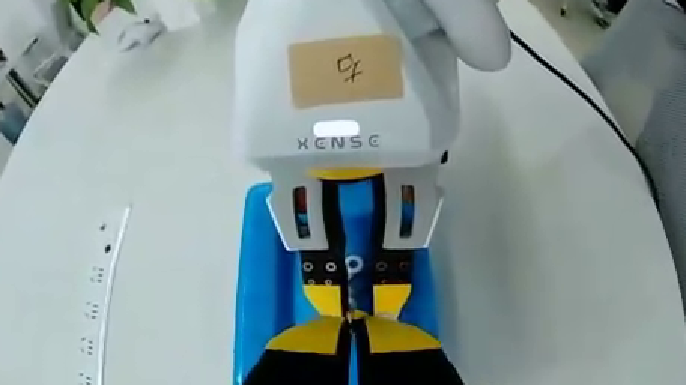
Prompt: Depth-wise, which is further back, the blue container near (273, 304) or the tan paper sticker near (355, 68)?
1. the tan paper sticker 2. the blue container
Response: 2. the blue container

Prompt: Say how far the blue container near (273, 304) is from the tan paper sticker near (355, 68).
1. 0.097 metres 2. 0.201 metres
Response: 2. 0.201 metres

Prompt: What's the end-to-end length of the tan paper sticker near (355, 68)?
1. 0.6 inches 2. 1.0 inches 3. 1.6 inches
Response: 2. 1.0 inches

